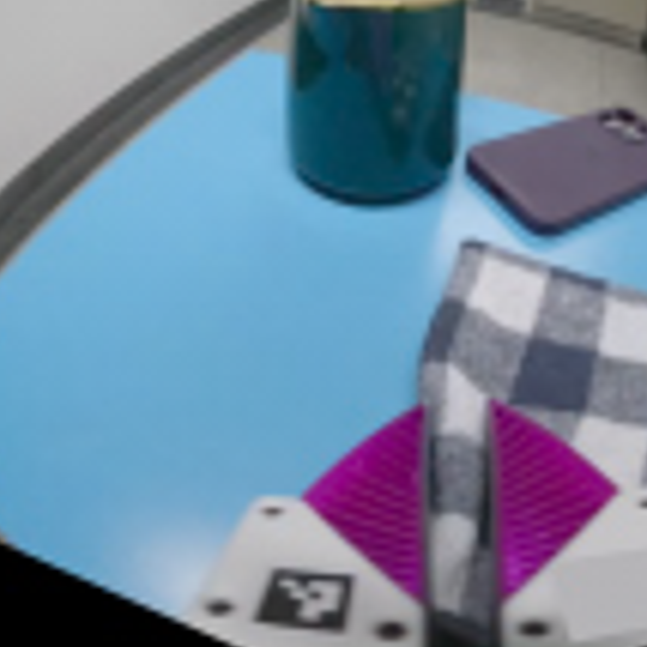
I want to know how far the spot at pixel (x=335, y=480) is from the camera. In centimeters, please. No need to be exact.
About 12 cm.
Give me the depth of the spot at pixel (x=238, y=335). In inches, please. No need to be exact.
About 9 in.
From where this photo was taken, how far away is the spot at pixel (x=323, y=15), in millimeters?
About 215 mm.
